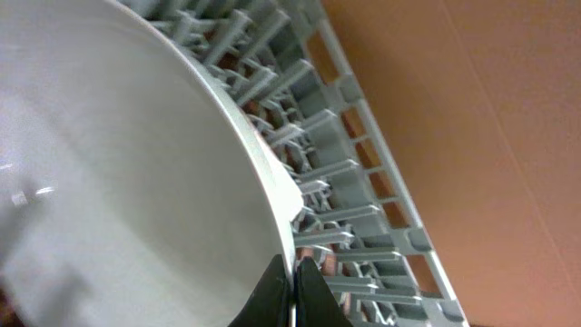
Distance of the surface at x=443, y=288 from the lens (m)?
0.342 m
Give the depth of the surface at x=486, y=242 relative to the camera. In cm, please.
42.6 cm
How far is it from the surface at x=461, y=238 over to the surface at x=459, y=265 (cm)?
5.7 cm
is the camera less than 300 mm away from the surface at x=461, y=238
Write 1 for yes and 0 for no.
0
